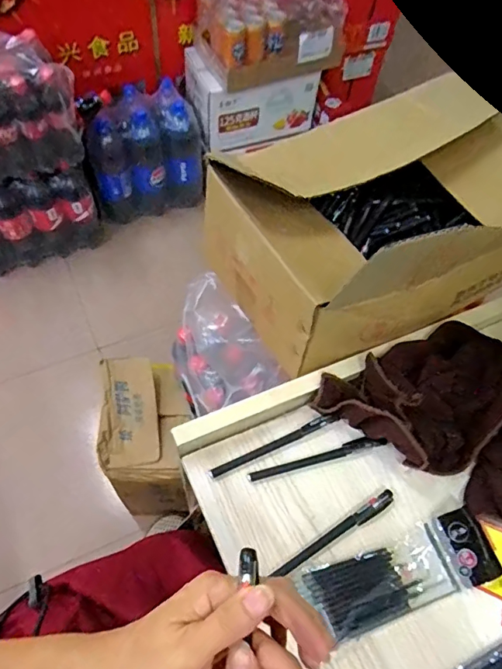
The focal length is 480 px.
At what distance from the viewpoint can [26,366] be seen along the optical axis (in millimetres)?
1227

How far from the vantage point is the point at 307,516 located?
1.409ft

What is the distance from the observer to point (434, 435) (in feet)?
1.475

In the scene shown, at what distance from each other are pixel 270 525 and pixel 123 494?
556 mm

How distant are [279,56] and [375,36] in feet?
1.186

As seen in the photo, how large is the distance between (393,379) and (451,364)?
55 millimetres

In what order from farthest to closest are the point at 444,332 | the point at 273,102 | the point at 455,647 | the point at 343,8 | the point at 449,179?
the point at 273,102 > the point at 343,8 > the point at 449,179 > the point at 444,332 > the point at 455,647

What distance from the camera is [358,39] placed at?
4.532 ft

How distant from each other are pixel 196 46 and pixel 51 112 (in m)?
0.453

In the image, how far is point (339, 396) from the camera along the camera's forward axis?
46.8 centimetres

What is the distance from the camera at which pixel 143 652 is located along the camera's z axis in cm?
25.0

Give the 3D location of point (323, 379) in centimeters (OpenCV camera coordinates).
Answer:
(7.0, 4.5, 46.2)

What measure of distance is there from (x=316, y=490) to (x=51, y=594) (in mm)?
348

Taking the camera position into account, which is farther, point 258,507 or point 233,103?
point 233,103

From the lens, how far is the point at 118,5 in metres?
1.166

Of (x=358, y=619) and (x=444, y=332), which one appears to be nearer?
(x=358, y=619)

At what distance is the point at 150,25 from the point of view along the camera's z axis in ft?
4.007

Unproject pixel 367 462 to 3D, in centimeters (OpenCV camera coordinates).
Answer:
(11.4, 12.6, 45.9)

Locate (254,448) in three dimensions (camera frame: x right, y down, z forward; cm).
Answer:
(0.4, 11.3, 45.9)

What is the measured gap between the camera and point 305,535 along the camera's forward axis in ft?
1.376

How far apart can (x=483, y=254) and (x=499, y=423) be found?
6.19 inches

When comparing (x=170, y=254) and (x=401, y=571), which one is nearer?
(x=401, y=571)

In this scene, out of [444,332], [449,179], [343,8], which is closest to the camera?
[444,332]
